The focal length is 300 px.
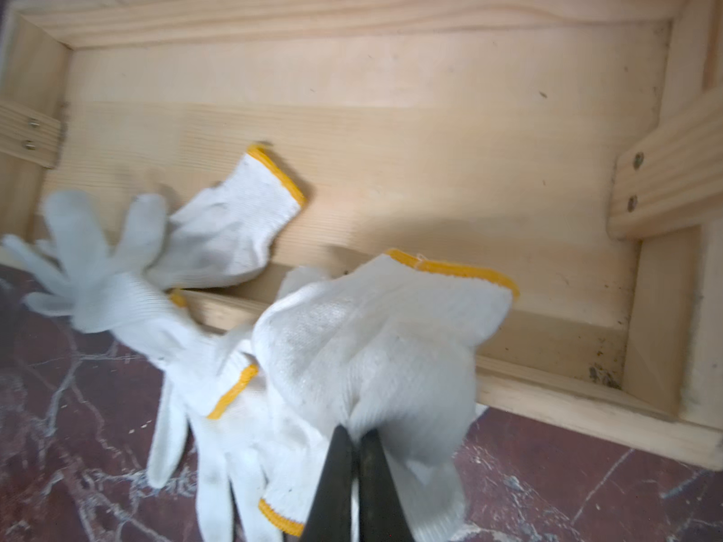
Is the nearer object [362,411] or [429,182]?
[362,411]

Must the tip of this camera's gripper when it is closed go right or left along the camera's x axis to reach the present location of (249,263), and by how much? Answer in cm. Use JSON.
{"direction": "left", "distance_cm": 8.3}

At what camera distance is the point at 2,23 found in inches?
14.87

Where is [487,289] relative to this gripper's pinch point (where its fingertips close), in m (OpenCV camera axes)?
(0.052, -0.042, 0.028)

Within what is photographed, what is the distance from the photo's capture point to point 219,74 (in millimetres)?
271

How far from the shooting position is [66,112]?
0.322 meters

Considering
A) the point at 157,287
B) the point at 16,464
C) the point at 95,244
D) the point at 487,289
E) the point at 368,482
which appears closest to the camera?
the point at 368,482

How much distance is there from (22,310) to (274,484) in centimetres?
34.1

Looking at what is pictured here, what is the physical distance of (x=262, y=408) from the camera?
0.229 meters

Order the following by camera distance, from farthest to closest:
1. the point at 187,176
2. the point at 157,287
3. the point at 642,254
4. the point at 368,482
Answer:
the point at 187,176, the point at 157,287, the point at 642,254, the point at 368,482

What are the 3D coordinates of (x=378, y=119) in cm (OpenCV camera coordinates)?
(1.3, -10.7, 22.9)

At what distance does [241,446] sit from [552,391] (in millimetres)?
217

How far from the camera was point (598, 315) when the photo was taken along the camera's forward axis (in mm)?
184

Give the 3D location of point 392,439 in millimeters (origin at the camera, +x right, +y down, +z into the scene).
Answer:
(8, 43, 85)

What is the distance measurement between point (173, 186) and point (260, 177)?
9.8cm

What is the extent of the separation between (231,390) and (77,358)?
206mm

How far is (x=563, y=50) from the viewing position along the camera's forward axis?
0.655 ft

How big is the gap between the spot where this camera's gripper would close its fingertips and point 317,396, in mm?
17

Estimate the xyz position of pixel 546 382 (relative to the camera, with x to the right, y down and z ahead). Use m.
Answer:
(0.094, 0.053, 0.160)

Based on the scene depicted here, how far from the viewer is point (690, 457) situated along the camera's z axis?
133 millimetres

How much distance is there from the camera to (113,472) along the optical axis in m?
0.273

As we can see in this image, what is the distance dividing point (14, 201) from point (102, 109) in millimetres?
128

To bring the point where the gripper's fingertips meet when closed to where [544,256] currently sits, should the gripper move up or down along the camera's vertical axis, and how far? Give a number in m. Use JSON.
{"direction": "up", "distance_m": 0.058}

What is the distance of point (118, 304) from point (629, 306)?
0.312m

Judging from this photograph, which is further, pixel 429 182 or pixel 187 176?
pixel 187 176

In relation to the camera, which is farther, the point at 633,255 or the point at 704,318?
the point at 633,255

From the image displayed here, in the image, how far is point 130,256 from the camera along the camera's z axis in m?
0.228
